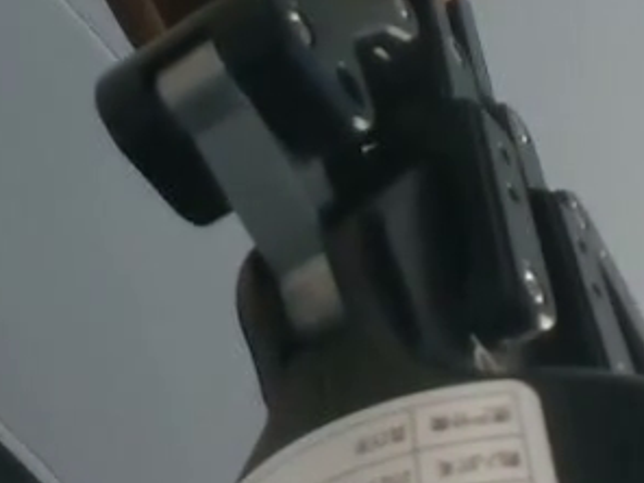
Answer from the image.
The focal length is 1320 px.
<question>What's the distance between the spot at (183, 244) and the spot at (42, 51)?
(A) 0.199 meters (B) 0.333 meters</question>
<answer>A</answer>
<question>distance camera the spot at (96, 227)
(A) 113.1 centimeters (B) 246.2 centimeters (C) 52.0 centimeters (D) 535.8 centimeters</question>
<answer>A</answer>
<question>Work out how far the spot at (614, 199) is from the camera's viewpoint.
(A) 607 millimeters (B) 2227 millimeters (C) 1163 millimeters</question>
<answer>C</answer>
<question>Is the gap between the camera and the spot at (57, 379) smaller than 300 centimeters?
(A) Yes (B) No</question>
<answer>A</answer>
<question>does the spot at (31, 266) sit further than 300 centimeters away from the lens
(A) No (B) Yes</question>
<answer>A</answer>
